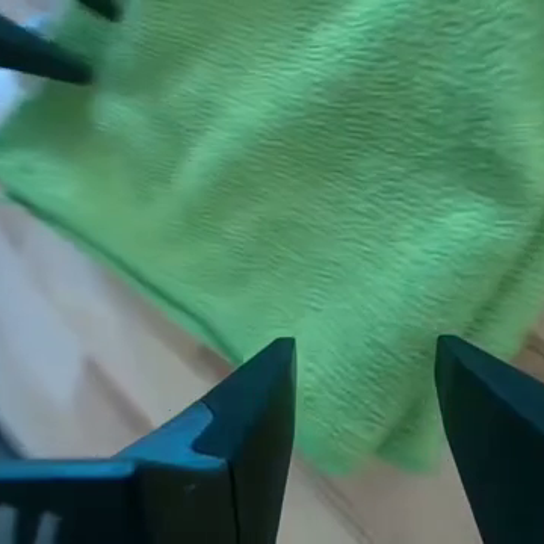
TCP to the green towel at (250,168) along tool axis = 6.9 cm
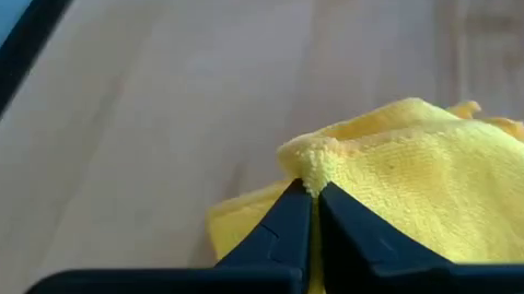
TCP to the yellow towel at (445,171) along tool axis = 2.2 cm
